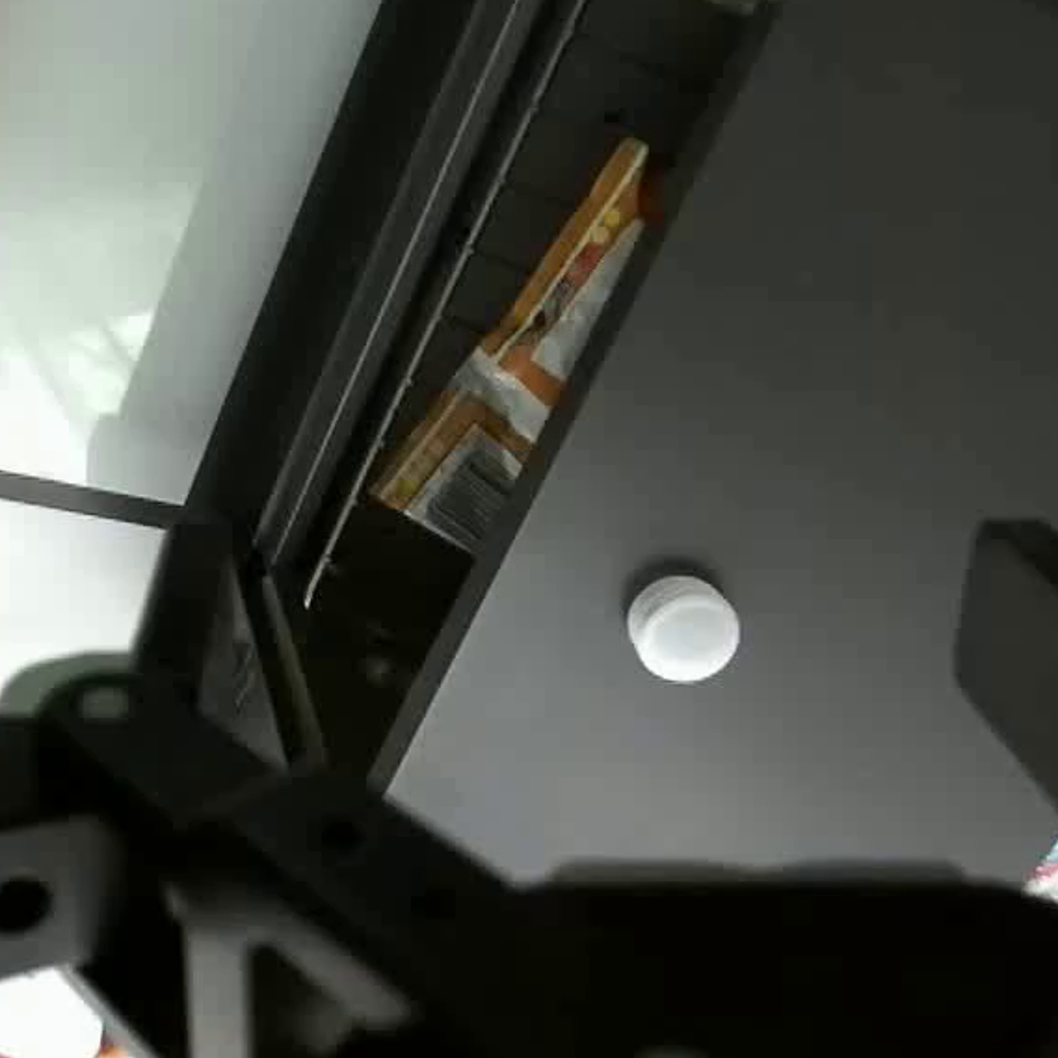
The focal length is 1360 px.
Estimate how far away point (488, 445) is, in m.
0.430
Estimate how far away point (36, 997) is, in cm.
58.5
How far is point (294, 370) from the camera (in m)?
0.498
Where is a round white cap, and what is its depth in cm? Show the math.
Pixel: (679, 616)
Edges: (636, 651), (731, 604)
Size in the image = √((731 - 636)² + (651 - 604)²) = 106 px
Physical size ≈ 2.6 cm
Depth = focal length × physical size / size in the image = 1360 × 2.6 / 106 = 33.4 cm
